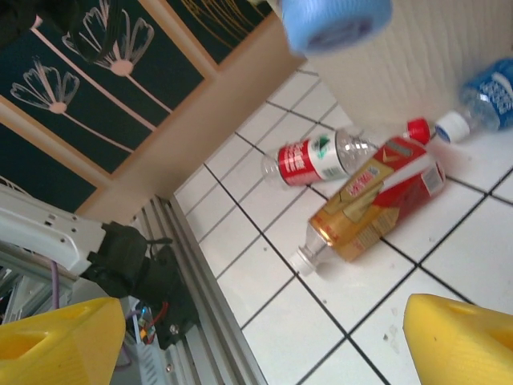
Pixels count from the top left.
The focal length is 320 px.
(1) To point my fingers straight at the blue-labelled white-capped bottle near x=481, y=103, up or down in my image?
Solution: up
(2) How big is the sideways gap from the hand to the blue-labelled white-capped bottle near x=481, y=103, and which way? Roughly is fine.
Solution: right by 23 cm
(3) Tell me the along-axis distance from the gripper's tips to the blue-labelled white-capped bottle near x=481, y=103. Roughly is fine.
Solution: 26 cm
